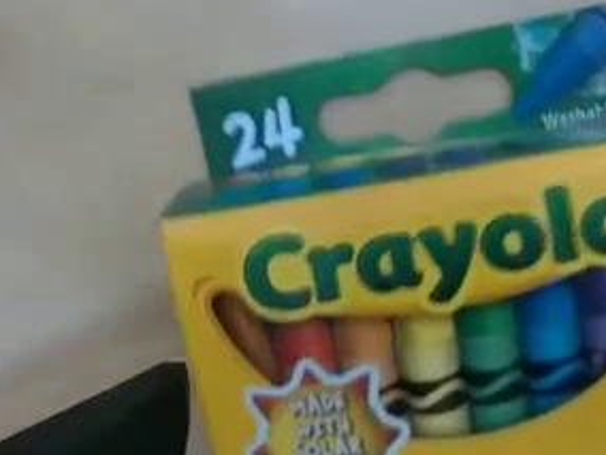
The range from the camera to the yellow-green crayon box @ (470, 359) is 3.4 inches.
Pixel (427, 236) lies at roughly 3.3 inches from the camera.
From pixel (62, 421) to the yellow-green crayon box @ (470, 359) it is 2.0 inches.
The camera is separated from pixel (50, 214) by 5.2 inches.
Pixel (397, 218) and pixel (314, 246) sit about 0.4 inches from each other.
